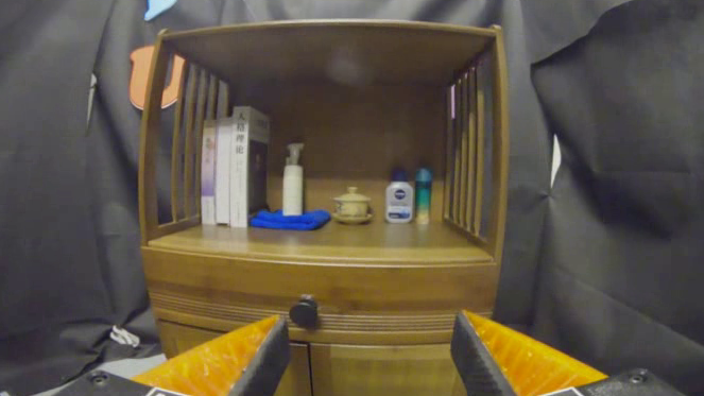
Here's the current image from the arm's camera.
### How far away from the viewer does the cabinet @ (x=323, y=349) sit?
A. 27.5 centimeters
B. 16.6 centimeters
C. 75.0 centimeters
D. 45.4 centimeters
D

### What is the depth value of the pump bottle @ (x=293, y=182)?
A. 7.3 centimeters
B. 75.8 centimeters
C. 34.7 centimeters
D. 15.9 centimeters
B

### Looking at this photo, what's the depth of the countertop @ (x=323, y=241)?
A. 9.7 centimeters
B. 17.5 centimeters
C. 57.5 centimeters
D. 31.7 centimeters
C

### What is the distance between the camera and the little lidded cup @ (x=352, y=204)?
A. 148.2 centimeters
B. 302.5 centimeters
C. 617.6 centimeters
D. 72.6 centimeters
D

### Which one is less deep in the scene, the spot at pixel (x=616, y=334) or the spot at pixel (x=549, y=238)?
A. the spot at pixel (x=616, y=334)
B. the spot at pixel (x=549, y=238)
A

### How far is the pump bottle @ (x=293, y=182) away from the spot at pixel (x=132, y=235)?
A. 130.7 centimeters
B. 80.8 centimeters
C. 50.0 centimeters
B

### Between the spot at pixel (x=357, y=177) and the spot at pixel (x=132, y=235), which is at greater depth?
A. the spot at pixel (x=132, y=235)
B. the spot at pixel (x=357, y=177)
A

